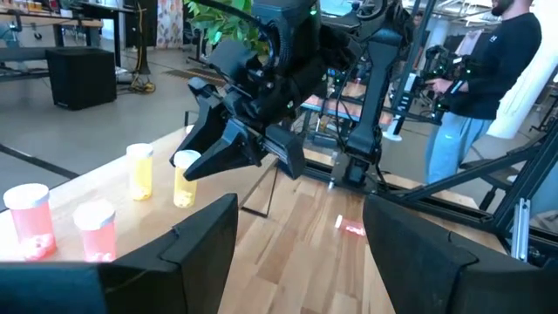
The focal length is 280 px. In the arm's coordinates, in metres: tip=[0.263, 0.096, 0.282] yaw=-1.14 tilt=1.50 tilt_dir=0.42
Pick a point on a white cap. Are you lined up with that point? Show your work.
White cap: pixel (26, 196)
Going straight down, the gripper lands: below the image
Offset right in the image ≈ -0.194 m
Offset up in the image ≈ 0.093 m
Image right, in the arm's axes = (cos(yaw), sin(yaw)) = (cos(-1.14), sin(-1.14)) = (0.418, -0.909)
Image up, in the arm's axes = (-sin(yaw), cos(yaw)) = (0.909, 0.418)
Move = offset right * image right + offset up * image up = -0.194 * (0.418, -0.909) + 0.093 * (0.909, 0.418) = (0.003, 0.215) m
Target = tip + move = (0.263, 0.096) + (0.003, 0.215) = (0.266, 0.311) m
Distance to move = sqrt(0.003^2 + 0.215^2) = 0.215 m
Lined up (within 0.02 m)? 0.215 >= 0.02, so no
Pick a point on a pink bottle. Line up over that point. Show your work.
Pink bottle: pixel (93, 214)
Going straight down, the gripper lands: below the image
Offset right in the image ≈ -0.140 m
Offset up in the image ≈ 0.085 m
Image right, in the arm's axes = (cos(yaw), sin(yaw)) = (cos(-1.14), sin(-1.14)) = (0.418, -0.909)
Image up, in the arm's axes = (-sin(yaw), cos(yaw)) = (0.909, 0.418)
Move = offset right * image right + offset up * image up = -0.140 * (0.418, -0.909) + 0.085 * (0.909, 0.418) = (0.019, 0.163) m
Target = tip + move = (0.263, 0.096) + (0.019, 0.163) = (0.282, 0.259) m
Distance to move = sqrt(0.019^2 + 0.163^2) = 0.164 m
Already lined up (within 0.02 m)? 0.164 >= 0.02, so no
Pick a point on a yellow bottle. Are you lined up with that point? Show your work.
Yellow bottle: pixel (185, 156)
Going straight down, the gripper lands: below the image
Offset right in the image ≈ -0.103 m
Offset up in the image ≈ 0.190 m
Image right, in the arm's axes = (cos(yaw), sin(yaw)) = (cos(-1.14), sin(-1.14)) = (0.418, -0.909)
Image up, in the arm's axes = (-sin(yaw), cos(yaw)) = (0.909, 0.418)
Move = offset right * image right + offset up * image up = -0.103 * (0.418, -0.909) + 0.190 * (0.909, 0.418) = (0.130, 0.173) m
Target = tip + move = (0.263, 0.096) + (0.130, 0.173) = (0.393, 0.269) m
Distance to move = sqrt(0.130^2 + 0.173^2) = 0.216 m
Lined up (within 0.02 m)? 0.216 >= 0.02, so no
